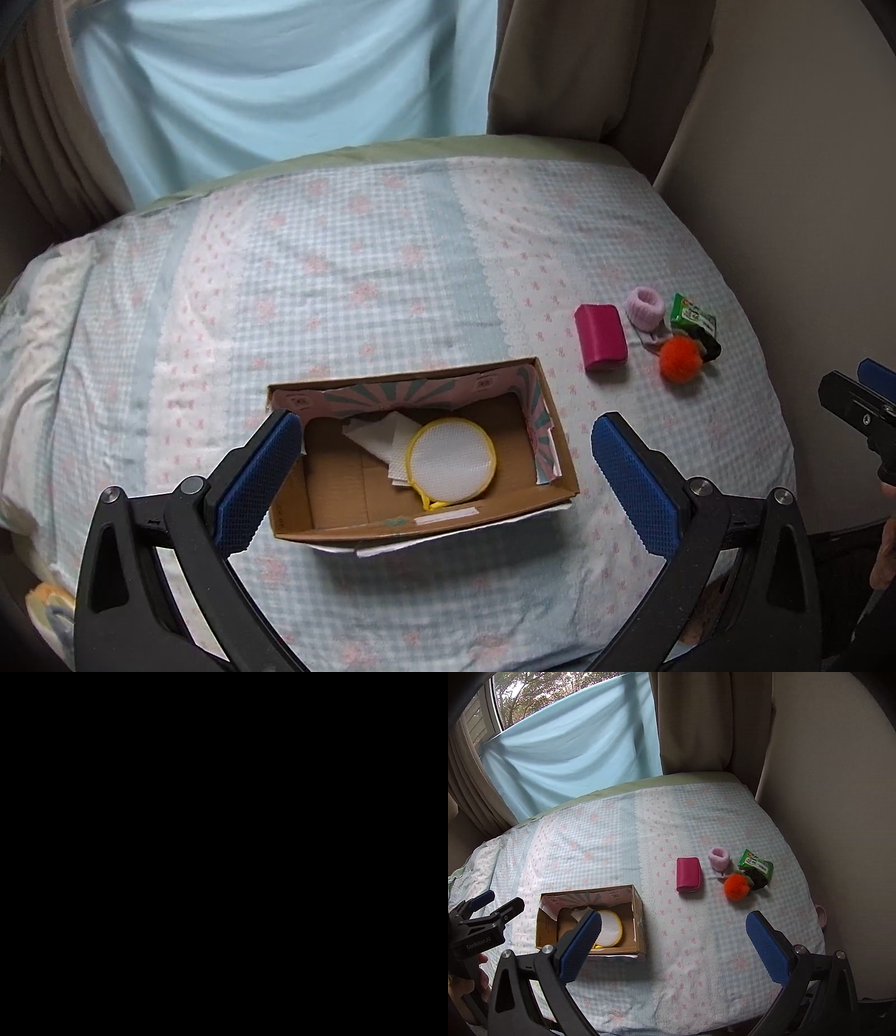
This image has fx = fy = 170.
In terms of distance to the camera, which is greater: the magenta pouch at 688,874 or the quilted bedspread at 621,840?
Answer: I'd go with the quilted bedspread.
Find the difference in distance from the camera, the spot at pixel 684,794 versus the spot at pixel 707,853. In inches, please.
Answer: The spot at pixel 684,794 is 6.3 inches farther back.
Find the depth of the spot at pixel 771,779. In inches, please.
Answer: Approximately 28.5 inches.
From this vantage point, how far off is the spot at pixel 618,990 (inches)?
Answer: Depth: 13.8 inches.
Where along the depth axis is the spot at pixel 707,1008, counting from the camera (inches)?
Answer: Around 12.3 inches.
